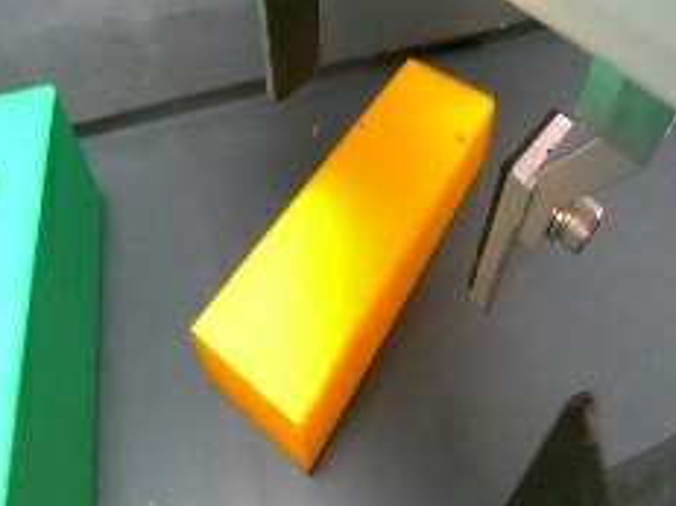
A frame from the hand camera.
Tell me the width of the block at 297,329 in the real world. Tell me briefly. Maybe 0.055 m.
